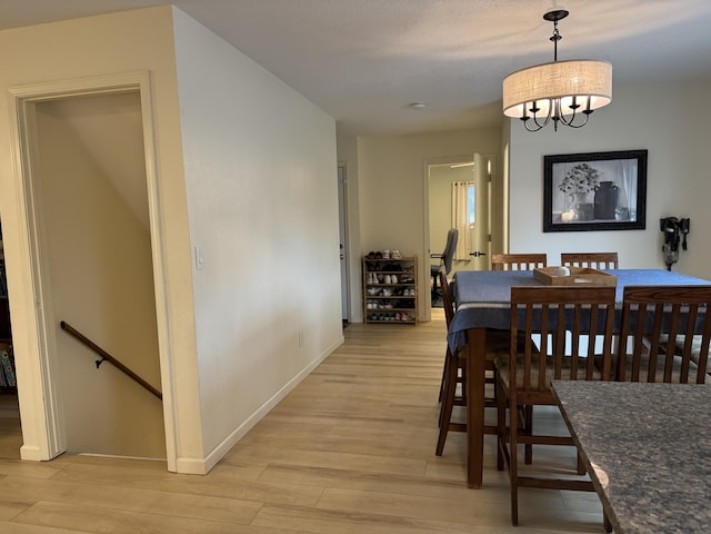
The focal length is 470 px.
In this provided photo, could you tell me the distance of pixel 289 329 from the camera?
3.61 metres

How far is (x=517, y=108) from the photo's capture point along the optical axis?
104 inches

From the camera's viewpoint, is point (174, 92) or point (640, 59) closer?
point (174, 92)

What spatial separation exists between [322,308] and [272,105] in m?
1.89

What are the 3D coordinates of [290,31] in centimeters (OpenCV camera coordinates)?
(-37, -132, 262)

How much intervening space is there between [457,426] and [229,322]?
1402 mm

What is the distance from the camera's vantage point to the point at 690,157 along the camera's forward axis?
155 inches

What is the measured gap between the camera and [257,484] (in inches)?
90.8

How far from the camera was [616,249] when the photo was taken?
13.5 feet

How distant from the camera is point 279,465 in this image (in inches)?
97.7

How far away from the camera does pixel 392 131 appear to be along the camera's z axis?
218 inches

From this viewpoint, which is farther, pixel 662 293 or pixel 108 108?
pixel 108 108

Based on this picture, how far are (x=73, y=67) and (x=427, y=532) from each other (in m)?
2.73

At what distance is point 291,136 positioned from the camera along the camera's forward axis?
372cm

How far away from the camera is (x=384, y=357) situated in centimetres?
440

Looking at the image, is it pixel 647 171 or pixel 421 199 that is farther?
pixel 421 199

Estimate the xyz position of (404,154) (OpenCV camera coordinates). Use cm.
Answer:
(62, -142, 584)

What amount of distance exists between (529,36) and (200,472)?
3091mm

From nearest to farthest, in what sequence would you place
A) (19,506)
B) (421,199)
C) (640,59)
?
(19,506) < (640,59) < (421,199)

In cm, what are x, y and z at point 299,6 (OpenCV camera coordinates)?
(-28, -129, 230)

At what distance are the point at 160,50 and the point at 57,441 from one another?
2221mm

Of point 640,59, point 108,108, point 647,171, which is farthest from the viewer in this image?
point 647,171

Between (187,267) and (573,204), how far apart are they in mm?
3369
